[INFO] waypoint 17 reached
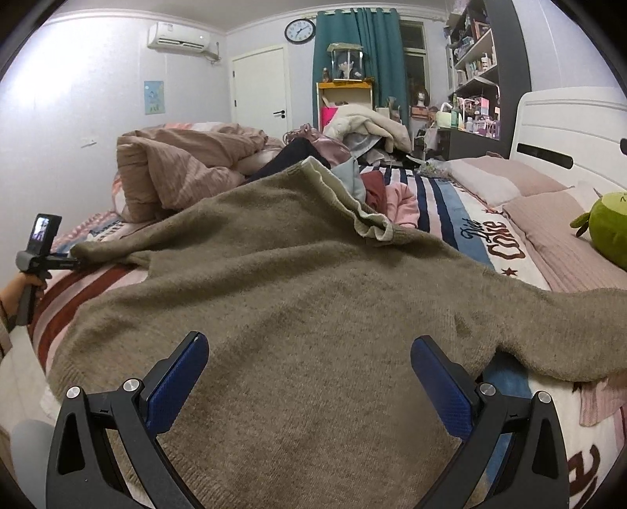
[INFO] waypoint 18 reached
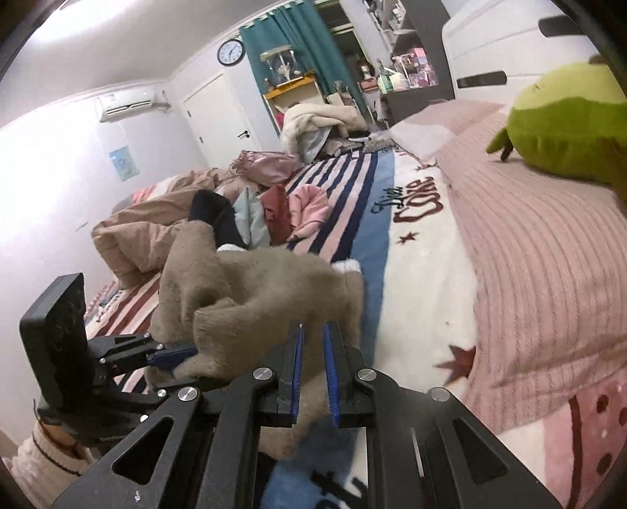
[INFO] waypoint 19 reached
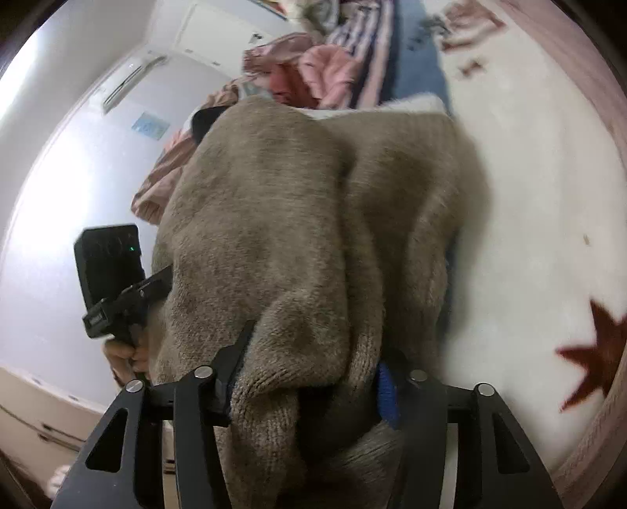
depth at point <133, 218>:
195 cm
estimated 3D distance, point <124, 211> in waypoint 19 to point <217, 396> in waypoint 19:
265 cm
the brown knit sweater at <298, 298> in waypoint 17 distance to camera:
27 cm
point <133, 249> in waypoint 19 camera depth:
23 cm
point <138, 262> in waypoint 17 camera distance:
38 cm
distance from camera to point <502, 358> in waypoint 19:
7 cm
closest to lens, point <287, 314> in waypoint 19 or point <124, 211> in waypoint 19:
point <287, 314> in waypoint 19
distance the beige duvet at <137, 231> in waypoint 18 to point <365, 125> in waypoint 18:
178 cm
